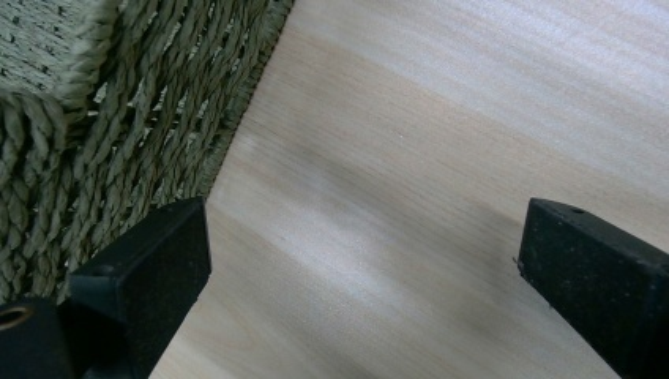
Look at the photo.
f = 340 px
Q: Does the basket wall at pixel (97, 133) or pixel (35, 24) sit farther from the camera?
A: Pixel (35, 24)
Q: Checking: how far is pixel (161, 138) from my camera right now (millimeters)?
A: 108 mm
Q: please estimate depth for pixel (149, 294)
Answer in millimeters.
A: 64 mm
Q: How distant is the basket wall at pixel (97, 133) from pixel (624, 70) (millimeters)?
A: 148 mm
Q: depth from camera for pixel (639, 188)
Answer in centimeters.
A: 10.5 cm
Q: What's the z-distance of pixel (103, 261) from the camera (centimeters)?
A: 6.0 cm
